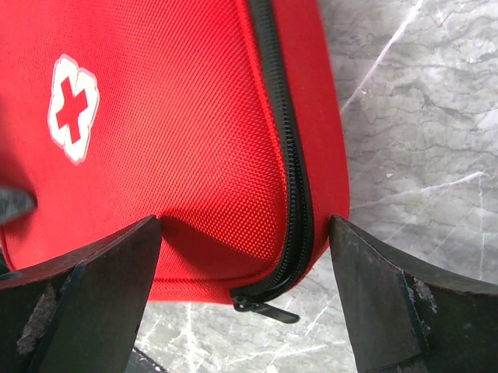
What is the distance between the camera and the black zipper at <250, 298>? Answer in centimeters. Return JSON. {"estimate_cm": 13.5}
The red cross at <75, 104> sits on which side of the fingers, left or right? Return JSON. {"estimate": "left"}
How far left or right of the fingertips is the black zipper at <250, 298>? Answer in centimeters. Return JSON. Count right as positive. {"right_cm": 0.3}
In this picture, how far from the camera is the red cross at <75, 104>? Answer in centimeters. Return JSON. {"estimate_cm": 17.5}
